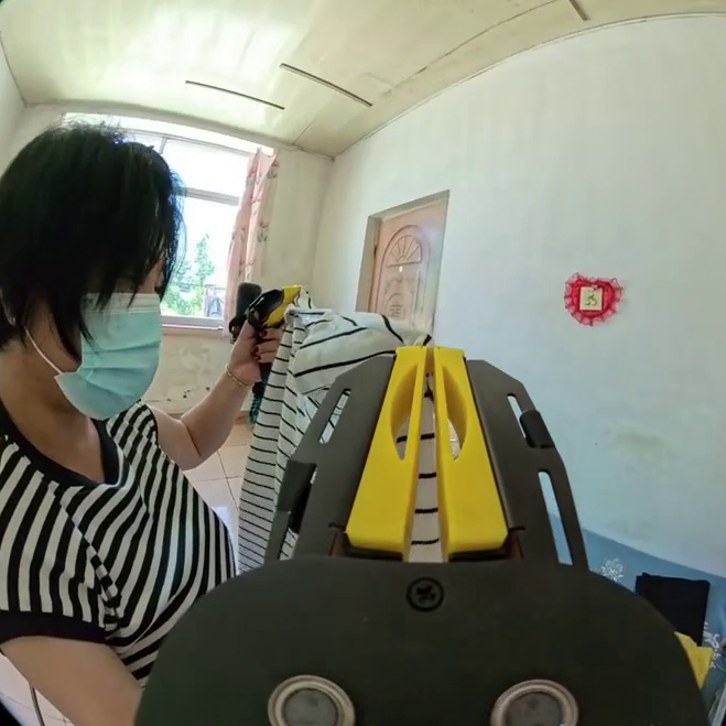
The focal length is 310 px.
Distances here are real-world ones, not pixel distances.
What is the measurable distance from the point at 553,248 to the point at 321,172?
3517 millimetres

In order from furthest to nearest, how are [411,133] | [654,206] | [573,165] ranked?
[411,133]
[573,165]
[654,206]

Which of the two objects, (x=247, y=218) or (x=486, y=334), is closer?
(x=486, y=334)

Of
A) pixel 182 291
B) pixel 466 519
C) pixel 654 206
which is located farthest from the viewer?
pixel 182 291

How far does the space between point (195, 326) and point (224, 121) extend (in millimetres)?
2473

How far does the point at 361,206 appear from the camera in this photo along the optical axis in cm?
316.8

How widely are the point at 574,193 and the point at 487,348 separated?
1.102m

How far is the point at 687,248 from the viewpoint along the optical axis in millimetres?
821

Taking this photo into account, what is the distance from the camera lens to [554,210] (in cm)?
142.0

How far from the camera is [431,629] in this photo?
0.039 meters

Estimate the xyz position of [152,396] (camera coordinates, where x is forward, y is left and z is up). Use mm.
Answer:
(3280, 2537, -388)

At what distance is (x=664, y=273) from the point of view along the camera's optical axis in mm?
939

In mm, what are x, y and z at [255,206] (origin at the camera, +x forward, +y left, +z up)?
(3465, 1401, 1889)

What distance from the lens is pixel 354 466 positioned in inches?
2.97

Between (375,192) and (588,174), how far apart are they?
2214mm

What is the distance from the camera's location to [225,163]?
11.177 ft

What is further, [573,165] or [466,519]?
[573,165]

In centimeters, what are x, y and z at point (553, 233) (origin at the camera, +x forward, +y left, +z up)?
(143.7, -106.6, 76.1)

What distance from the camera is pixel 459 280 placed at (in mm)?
2039

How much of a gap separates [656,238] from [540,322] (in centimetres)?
79.2

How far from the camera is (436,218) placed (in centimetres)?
231.1

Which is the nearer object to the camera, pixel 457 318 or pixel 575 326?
pixel 575 326

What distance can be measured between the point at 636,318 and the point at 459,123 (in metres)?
2.089
